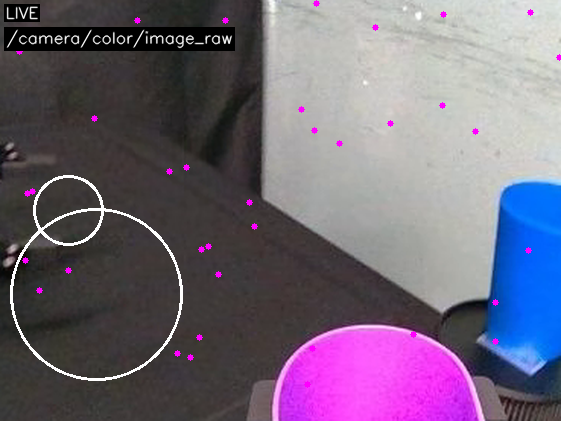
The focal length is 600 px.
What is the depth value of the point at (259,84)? 106 centimeters
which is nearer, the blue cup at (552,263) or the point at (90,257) the blue cup at (552,263)
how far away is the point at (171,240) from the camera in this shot 58 centimeters
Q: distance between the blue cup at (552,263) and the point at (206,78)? 79 centimeters
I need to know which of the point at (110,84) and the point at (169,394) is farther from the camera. the point at (110,84)
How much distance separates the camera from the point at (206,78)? 98 centimeters
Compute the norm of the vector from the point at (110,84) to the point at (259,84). 27 centimeters
